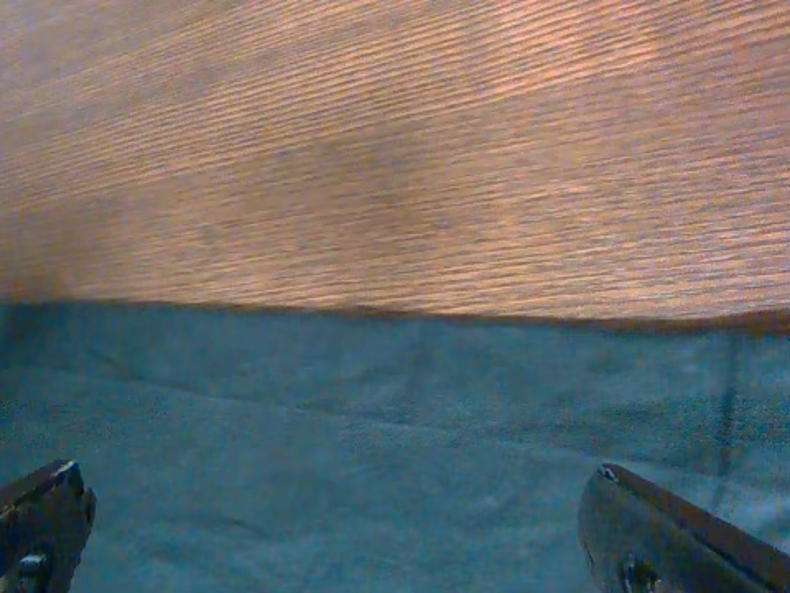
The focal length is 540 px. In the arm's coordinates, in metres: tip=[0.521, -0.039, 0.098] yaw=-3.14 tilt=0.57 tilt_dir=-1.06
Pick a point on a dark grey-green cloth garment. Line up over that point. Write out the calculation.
Dark grey-green cloth garment: at (315, 452)
Where the gripper would land: (419, 410)
Error right in the picture ≈ -0.040 m
Error up in the picture ≈ -0.018 m
Picture right, in the arm's axes = (cos(yaw), sin(yaw)) = (cos(-3.14), sin(-3.14)) = (-1.000, -0.002)
Picture up, in the arm's axes = (-sin(yaw), cos(yaw)) = (0.002, -1.000)
Move = error right × picture right + error up × picture up = -0.040 × (-1.000, -0.002) + (-0.018) × (0.002, -1.000) = (0.040, 0.018) m
New position = tip + move = (0.521, -0.039) + (0.040, 0.018) = (0.561, -0.021) m
Distance to move = √(0.040² + 0.018²) = 0.044 m
Already lined up (within 0.02 m)? 0.044 ≥ 0.02, so no
